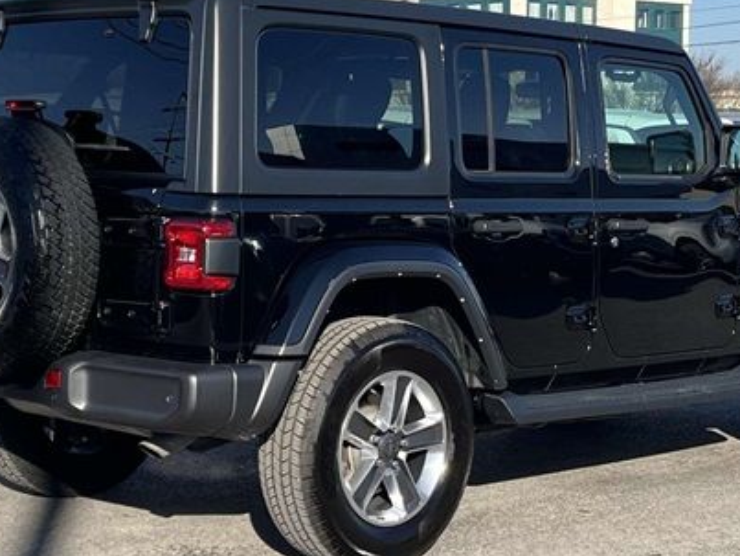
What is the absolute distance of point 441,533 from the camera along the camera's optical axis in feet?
18.6

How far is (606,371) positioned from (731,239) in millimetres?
984

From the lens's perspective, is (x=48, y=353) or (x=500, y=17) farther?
(x=500, y=17)

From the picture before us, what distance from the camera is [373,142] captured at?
5601 millimetres

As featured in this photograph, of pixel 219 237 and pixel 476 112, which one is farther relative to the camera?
pixel 476 112

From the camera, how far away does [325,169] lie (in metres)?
5.40

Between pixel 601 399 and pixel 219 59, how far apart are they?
2.14 m

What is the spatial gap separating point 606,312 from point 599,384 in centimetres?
31

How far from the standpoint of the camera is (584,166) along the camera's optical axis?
6347 millimetres

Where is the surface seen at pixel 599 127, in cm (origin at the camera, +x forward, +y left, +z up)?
(649, -96, 63)

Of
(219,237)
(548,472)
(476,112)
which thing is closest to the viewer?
(219,237)

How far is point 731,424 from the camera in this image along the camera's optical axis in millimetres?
8341

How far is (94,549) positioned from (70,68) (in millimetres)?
1754

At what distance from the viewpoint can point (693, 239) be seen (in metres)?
6.73

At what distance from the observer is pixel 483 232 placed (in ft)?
19.1

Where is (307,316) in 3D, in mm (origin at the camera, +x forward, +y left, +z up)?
(5131, 206, -127)

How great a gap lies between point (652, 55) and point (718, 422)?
2419 mm

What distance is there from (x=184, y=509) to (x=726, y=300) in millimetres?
2548

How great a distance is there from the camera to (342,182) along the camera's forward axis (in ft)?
17.8

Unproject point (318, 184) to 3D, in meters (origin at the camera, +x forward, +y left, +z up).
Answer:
(5.33, 0.18, 0.32)

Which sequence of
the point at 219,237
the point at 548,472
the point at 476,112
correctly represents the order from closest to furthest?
1. the point at 219,237
2. the point at 476,112
3. the point at 548,472

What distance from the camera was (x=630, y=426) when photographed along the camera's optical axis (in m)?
8.26

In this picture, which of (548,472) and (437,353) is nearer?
(437,353)
